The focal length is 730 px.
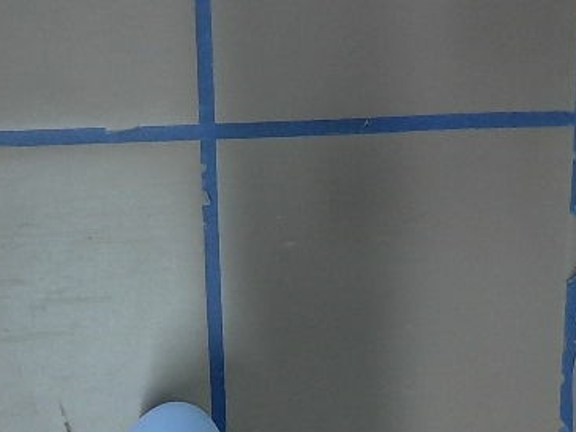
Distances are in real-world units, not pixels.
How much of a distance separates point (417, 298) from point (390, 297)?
0.059 feet

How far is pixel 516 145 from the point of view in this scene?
1.590ft

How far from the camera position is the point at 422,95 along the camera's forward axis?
0.476 meters

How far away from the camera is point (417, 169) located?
480mm

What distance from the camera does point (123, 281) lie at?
0.469m

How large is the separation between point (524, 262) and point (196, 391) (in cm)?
23.4

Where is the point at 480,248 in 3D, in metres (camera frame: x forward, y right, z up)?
(0.489, 0.126, -0.022)

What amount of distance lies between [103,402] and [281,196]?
18.2 centimetres

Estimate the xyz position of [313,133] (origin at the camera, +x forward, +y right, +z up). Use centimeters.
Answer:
(47.2, 1.6, 5.2)

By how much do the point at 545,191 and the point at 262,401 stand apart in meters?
0.231

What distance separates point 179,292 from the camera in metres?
0.474

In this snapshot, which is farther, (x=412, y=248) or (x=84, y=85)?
(x=412, y=248)

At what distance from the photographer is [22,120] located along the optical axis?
0.454 metres

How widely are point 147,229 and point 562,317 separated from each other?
0.283 metres

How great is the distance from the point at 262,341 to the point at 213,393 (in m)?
0.049

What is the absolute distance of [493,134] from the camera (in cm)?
48.2

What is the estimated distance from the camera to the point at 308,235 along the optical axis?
47.8cm

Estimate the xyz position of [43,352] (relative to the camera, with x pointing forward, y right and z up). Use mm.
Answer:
(469, -161, -90)

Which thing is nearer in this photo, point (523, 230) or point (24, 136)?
point (24, 136)

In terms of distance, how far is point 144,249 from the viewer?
46.9 cm

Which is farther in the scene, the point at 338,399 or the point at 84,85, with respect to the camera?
the point at 338,399
